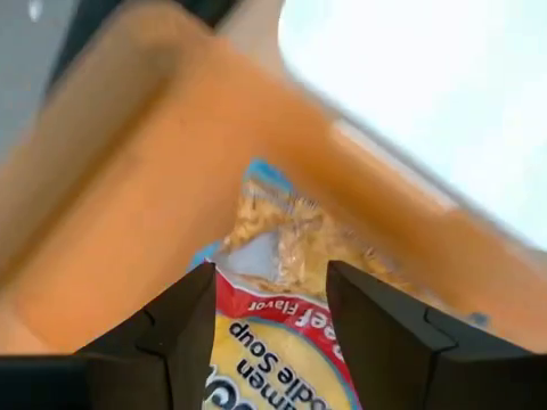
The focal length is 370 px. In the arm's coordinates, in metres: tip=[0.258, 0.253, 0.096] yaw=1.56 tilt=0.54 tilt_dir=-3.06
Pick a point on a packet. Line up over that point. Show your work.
Packet: pixel (279, 284)
Spot straight below the gripper: (264, 275)
Offset right in the image ≈ 0.006 m
Offset up in the image ≈ -0.004 m
Image right, in the arm's axes = (cos(yaw), sin(yaw)) = (cos(1.56), sin(1.56)) = (0.011, 1.000)
Image up, in the arm's axes = (-sin(yaw), cos(yaw)) = (-1.000, 0.011)
Move = offset right × image right + offset up × image up = 0.006 × (0.011, 1.000) + (-0.004) × (-1.000, 0.011) = (0.004, 0.006) m
Target = tip + move = (0.258, 0.253) + (0.004, 0.006) = (0.262, 0.259) m
Length of the move = √(0.004² + 0.006²) = 0.007 m
Lined up before moving (within 0.02 m)? 0.007 < 0.02, so yes
